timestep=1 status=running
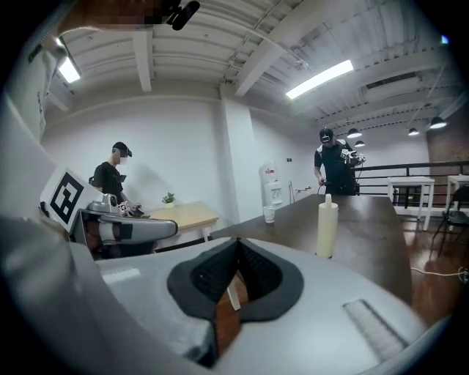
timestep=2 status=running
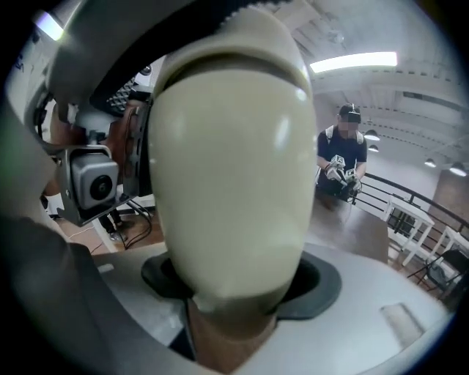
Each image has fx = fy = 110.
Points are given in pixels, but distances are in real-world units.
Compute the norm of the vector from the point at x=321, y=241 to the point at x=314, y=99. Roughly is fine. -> Around 3.3 m
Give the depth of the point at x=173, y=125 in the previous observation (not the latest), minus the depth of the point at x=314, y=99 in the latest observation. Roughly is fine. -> -0.6 m
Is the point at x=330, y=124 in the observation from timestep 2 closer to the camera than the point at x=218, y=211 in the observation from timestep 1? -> No
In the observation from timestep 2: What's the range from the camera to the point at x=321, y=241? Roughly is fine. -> Around 0.4 m
